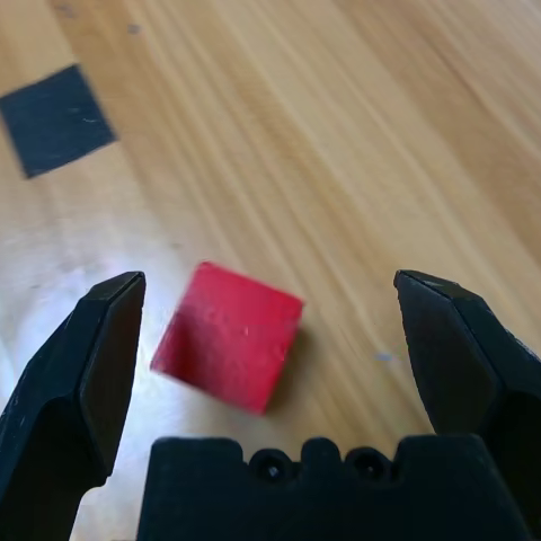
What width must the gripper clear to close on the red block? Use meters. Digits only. 0.038
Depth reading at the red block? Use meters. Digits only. 0.141
